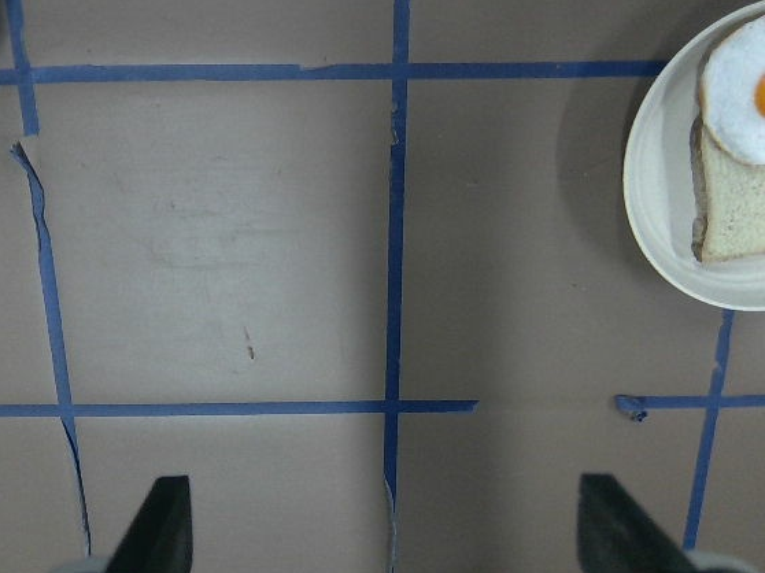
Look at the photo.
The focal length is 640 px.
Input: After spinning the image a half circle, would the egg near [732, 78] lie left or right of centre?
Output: left
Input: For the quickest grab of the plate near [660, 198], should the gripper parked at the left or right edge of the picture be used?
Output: right
